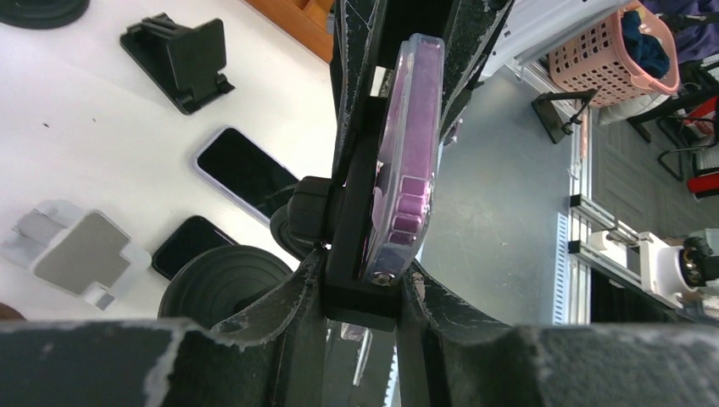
Tell me the distance from the camera to the phone located at <408, 144>. Report lengths in meters.
The depth is 0.086 m.
Is pixel <665, 320> or pixel <221, 286> the nearer one?
Pixel <221, 286> sits closer.
When you look at this photo, can you tell me which of the two, pixel <610, 264> or pixel <35, 128>, is positioned farther away from the camera that took it?
I'd go with pixel <610, 264>.
Which has the larger depth value, pixel <652, 64> or pixel <50, 264>?
I think pixel <652, 64>.
